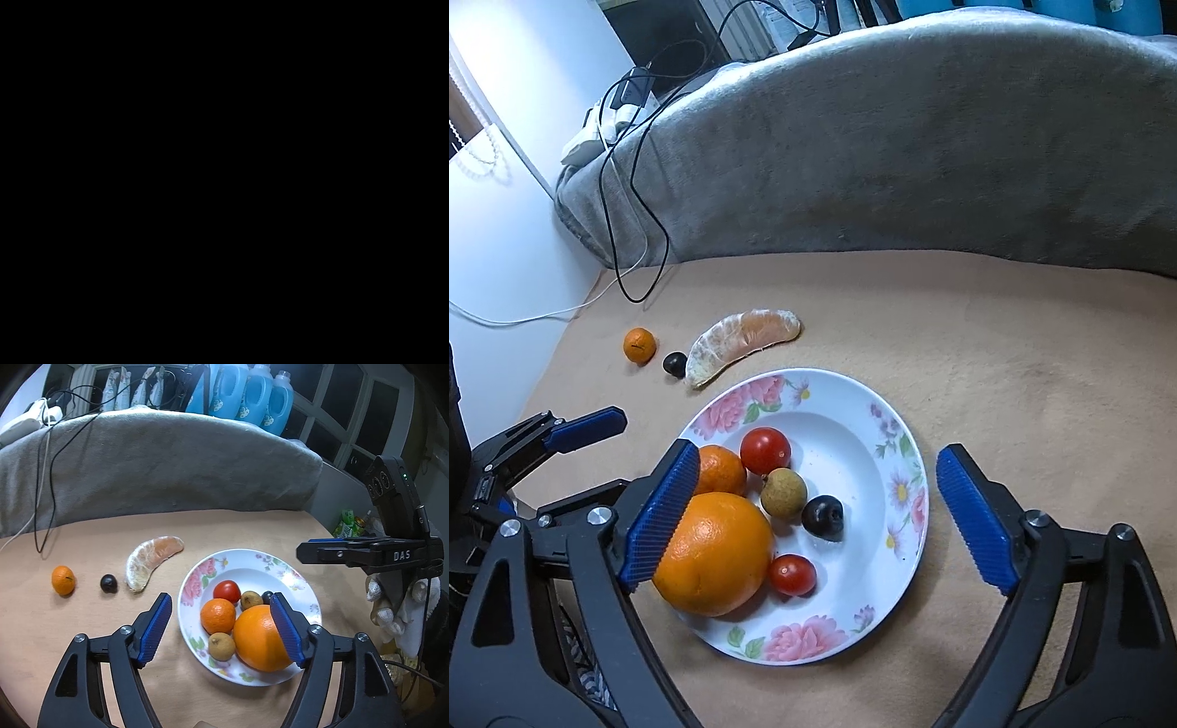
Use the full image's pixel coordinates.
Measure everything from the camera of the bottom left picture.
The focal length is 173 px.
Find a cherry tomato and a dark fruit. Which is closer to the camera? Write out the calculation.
Cherry tomato: pixel (226, 591), depth ≈ 19.4 cm
Dark fruit: pixel (109, 584), depth ≈ 17.2 cm
Compare the depths: 17.2 < 19.4
Answer: dark fruit
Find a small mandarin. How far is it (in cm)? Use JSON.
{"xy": [217, 616], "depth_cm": 15.8}
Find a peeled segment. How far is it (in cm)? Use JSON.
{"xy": [149, 562], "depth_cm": 21.4}
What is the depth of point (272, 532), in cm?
35.1
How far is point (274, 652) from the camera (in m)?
0.121
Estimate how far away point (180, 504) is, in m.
0.320
